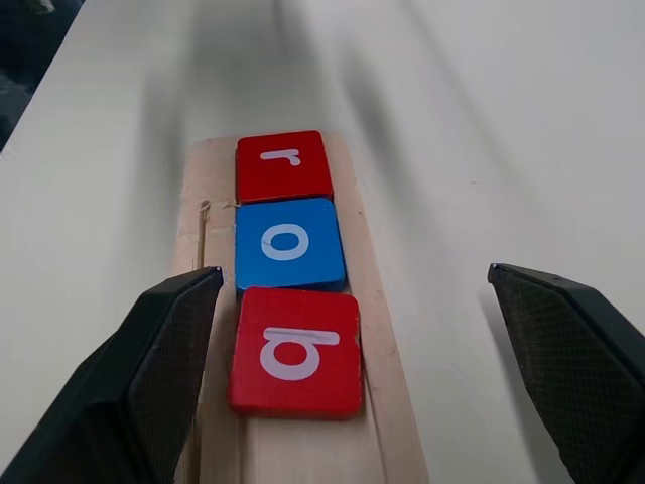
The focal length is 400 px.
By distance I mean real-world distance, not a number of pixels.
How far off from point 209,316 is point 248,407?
0.078 ft

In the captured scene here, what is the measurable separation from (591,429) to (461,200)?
8.0 cm

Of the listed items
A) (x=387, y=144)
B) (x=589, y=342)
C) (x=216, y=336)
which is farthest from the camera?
(x=387, y=144)

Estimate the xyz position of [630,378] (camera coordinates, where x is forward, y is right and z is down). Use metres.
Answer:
(0.057, 0.045, 0.020)

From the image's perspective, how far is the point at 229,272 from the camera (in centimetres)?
11.0

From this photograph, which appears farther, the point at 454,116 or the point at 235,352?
the point at 454,116

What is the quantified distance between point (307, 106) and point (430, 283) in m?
0.092

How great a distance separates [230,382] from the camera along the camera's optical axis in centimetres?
8.5

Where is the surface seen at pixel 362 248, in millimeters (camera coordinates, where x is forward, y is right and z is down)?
(113, 13, 2)

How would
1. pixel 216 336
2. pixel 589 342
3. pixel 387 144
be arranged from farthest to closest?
pixel 387 144
pixel 216 336
pixel 589 342

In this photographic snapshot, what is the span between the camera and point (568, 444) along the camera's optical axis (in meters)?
0.070

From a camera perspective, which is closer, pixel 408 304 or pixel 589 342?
pixel 589 342

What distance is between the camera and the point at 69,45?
0.656 feet

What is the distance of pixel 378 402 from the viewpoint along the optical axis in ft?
0.291

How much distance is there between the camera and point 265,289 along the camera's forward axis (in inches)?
3.87

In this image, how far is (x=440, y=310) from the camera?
10.6 cm

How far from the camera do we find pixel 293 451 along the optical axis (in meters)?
0.084

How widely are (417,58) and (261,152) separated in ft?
0.331

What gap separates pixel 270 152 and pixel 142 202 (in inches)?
1.85

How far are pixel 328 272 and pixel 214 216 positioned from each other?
0.139 feet

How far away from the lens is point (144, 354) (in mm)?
61

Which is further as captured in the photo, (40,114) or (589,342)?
(40,114)

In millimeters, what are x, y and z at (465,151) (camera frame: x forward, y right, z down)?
(146, 54, -33)
